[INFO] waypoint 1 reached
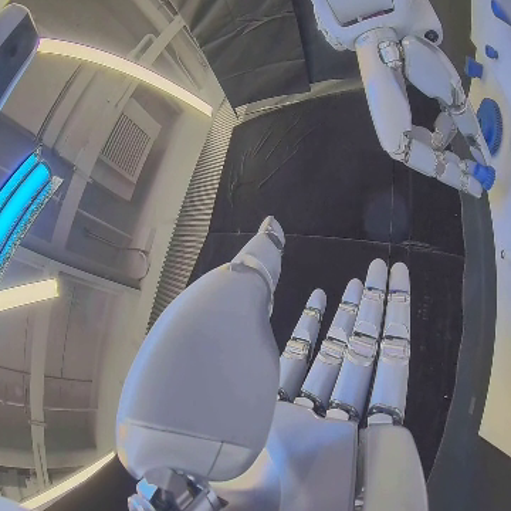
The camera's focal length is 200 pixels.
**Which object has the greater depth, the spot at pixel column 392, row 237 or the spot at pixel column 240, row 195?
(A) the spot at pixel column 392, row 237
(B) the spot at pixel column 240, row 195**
(B)

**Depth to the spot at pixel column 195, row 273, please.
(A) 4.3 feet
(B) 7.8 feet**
(A)

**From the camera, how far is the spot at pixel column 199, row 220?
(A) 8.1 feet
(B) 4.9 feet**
(B)

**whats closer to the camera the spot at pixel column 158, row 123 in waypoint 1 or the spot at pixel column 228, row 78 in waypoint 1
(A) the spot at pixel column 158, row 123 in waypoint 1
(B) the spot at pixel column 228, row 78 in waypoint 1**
(B)

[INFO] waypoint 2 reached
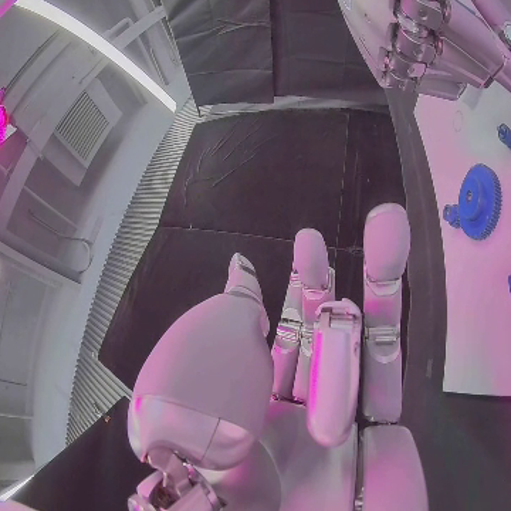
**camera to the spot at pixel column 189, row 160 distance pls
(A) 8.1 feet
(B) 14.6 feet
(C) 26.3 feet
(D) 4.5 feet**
(D)

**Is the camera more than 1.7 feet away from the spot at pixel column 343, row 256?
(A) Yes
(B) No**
(A)

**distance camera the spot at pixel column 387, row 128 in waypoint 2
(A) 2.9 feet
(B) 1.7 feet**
(A)

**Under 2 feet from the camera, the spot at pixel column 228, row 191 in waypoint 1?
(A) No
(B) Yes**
(A)

